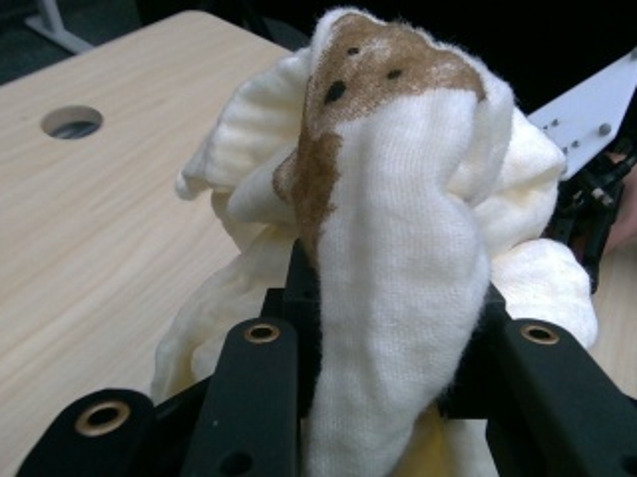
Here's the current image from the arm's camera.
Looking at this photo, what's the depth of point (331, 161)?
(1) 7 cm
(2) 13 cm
(1) 7 cm
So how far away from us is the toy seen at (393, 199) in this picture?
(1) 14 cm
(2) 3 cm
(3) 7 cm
(3) 7 cm
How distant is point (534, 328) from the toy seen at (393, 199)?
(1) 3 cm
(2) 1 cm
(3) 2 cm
(1) 3 cm
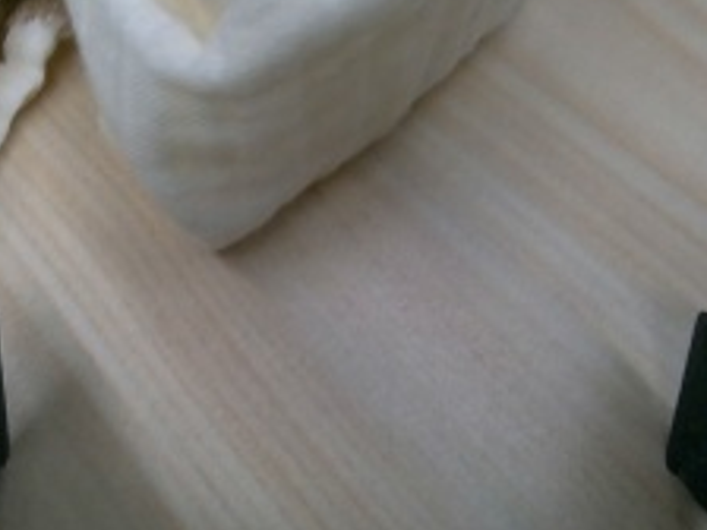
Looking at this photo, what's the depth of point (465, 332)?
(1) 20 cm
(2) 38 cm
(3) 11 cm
(3) 11 cm
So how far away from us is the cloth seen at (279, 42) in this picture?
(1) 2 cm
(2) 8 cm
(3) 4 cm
(2) 8 cm
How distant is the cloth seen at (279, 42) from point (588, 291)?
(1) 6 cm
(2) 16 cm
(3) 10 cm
(1) 6 cm
